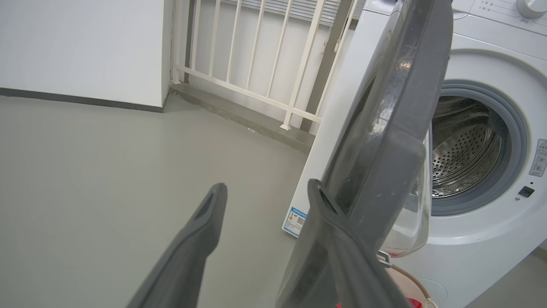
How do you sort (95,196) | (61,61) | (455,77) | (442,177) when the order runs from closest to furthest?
(455,77), (442,177), (95,196), (61,61)

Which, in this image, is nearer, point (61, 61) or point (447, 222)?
point (447, 222)

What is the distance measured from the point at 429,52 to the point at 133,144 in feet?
3.26

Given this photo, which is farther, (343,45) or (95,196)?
(343,45)

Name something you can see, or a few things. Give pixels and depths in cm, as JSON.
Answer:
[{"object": "white railing", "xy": [256, 51], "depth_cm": 129.3}, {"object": "small blue label", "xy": [295, 222], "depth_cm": 65.2}]

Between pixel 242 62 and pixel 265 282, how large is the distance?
48.55 inches

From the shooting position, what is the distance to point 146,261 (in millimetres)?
479

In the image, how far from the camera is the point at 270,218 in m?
0.72

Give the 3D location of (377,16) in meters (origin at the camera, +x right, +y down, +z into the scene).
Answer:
(0.220, -0.276, 0.424)

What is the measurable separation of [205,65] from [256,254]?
133.1cm

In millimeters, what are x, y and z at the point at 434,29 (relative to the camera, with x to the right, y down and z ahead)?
(99, -72, 121)

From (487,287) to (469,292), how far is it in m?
0.04

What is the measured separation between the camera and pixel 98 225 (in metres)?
0.51

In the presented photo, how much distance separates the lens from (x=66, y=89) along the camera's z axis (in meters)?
1.07

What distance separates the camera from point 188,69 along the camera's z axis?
1.49 m

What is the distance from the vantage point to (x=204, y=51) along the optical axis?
56.68 inches

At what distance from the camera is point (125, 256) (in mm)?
472

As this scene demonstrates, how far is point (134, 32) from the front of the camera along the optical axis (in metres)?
1.05
